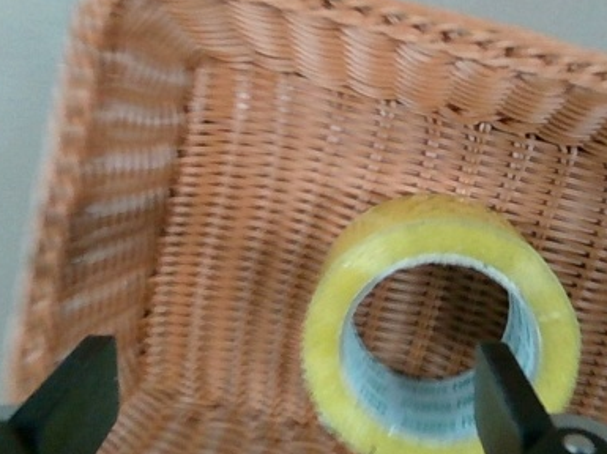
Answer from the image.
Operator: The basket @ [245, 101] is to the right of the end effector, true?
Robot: no
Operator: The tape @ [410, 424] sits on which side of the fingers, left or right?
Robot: right
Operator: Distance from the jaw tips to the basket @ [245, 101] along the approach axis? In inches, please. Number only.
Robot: 5.4
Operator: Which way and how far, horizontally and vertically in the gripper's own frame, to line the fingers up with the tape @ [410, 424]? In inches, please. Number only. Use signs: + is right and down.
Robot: [1.7, 2.7]
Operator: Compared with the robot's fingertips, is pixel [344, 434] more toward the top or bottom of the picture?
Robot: bottom
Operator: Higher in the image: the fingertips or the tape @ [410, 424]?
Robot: the fingertips
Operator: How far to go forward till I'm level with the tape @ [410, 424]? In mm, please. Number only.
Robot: 95
